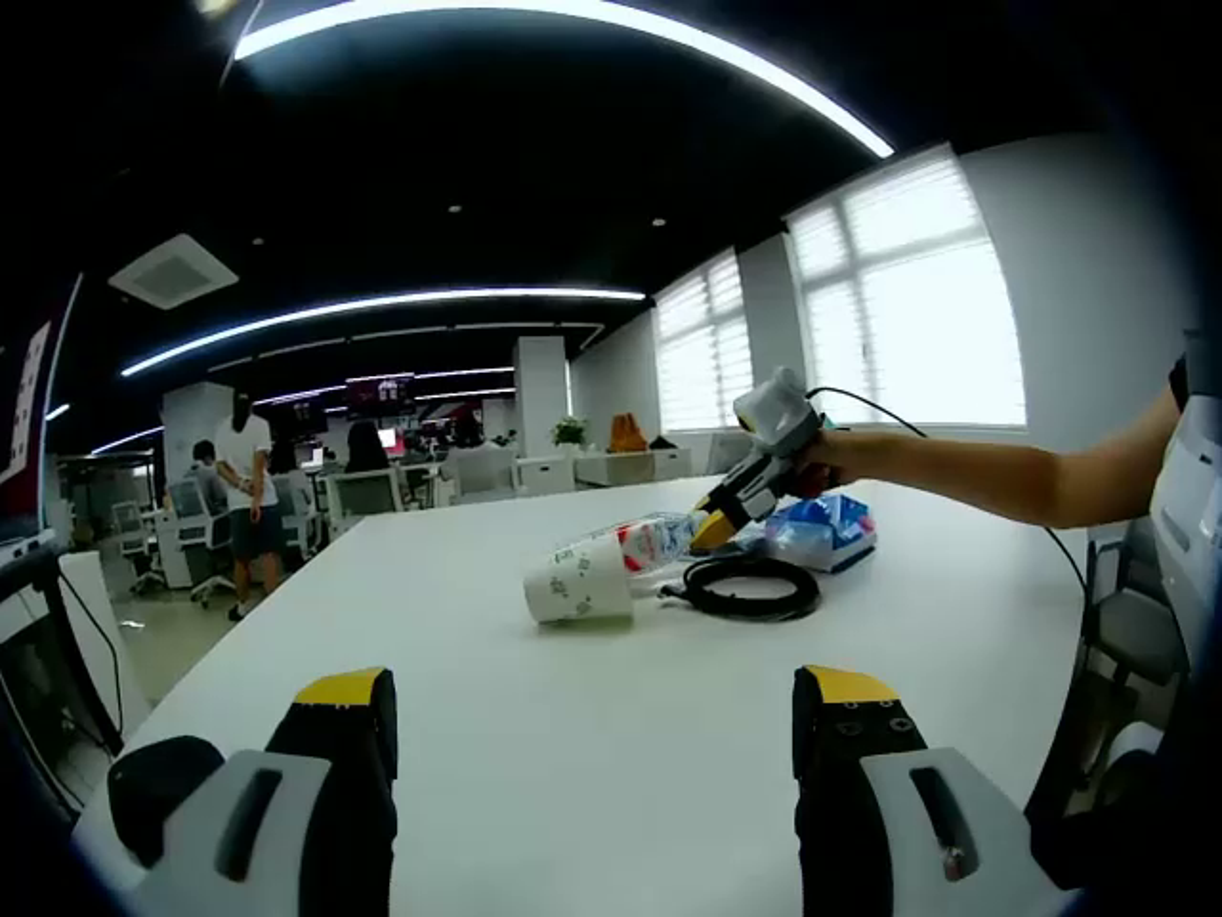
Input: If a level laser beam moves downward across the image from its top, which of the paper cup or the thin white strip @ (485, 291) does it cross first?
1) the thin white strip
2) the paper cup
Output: 1
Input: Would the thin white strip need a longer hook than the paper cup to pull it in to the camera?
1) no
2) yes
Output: 2
